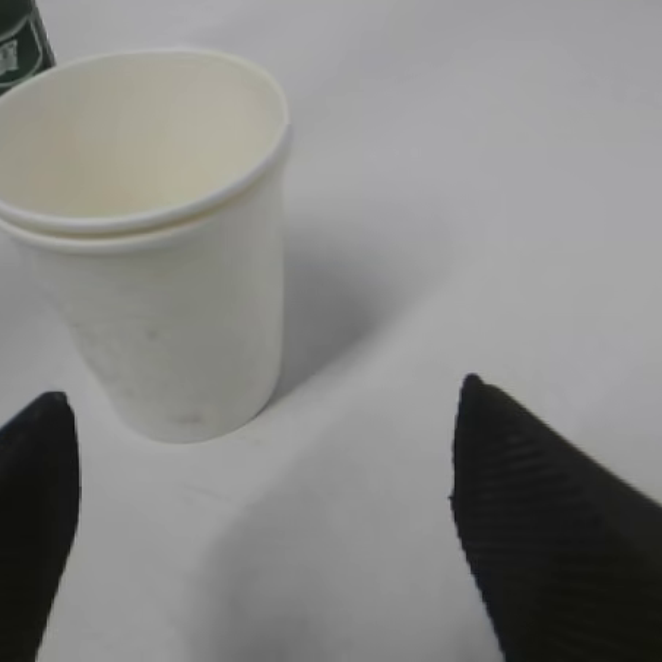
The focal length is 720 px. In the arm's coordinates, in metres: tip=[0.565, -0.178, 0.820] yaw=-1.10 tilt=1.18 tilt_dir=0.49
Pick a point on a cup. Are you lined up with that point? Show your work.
Cup: at (257, 402)
Going straight down, the gripper lands at: (276, 587)
Gap right in the image ≈ -0.004 m
Gap up in the image ≈ 0.051 m
Image right, in the arm's axes = (cos(yaw), sin(yaw)) = (cos(-1.10), sin(-1.10)) = (0.454, -0.891)
Image up, in the arm's axes = (-sin(yaw), cos(yaw)) = (0.891, 0.454)
Move = gap right × image right + gap up × image up = -0.004 × (0.454, -0.891) + 0.051 × (0.891, 0.454) = (0.044, 0.027) m
Goal = tip + move = (0.565, -0.178) + (0.044, 0.027) = (0.609, -0.151) m
Distance to move = √(0.044² + 0.027²) = 0.052 m
Lined up (within 0.02 m)? 0.052 ≥ 0.02, so no
